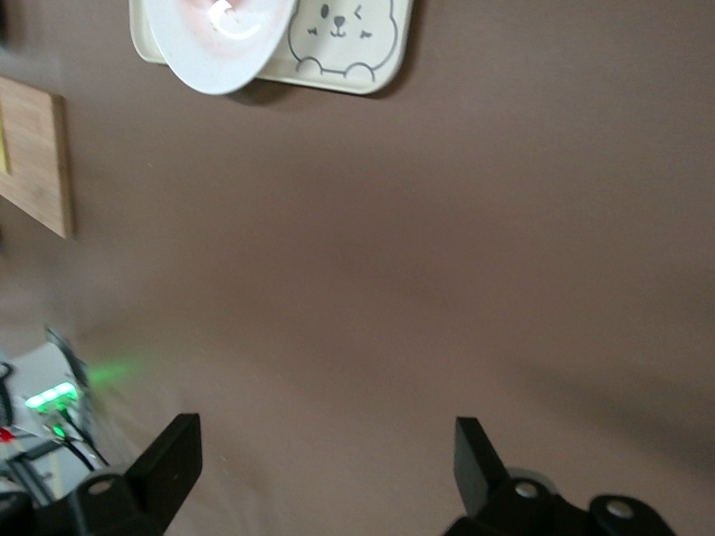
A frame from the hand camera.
How would you describe where the plate at (212, 51) is, relative to the fingers, on all three gripper axes?
1) left: 5.3 in / down: 9.7 in / forward: 11.7 in 2) right: 5.3 in / down: 9.7 in / forward: 11.7 in 3) left: 5.3 in / up: 9.7 in / forward: 11.7 in 4) right: 5.3 in / up: 9.7 in / forward: 11.7 in
3)

